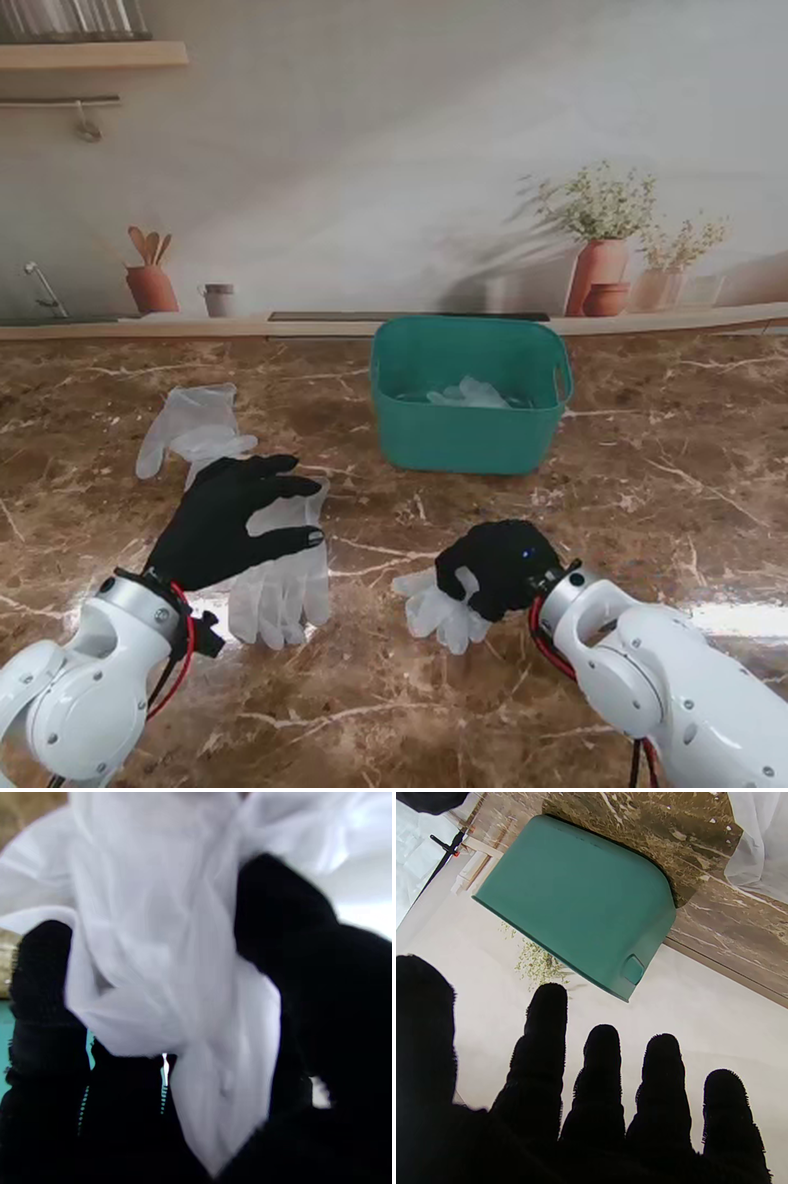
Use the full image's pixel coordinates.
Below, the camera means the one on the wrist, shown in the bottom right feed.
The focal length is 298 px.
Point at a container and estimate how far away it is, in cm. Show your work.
Position in the image: (575, 901)
Edges: (547, 951), (623, 846)
Span in the image = √((623 - 547)² + (951 - 846)²) = 130 px
Real span ≈ 14.4 cm
Depth = focal length · real span / span in the image = 298 · 14.4 / 130 = 33.0 cm
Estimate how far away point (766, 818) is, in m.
0.182
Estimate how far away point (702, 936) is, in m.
0.461
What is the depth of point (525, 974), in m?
0.825
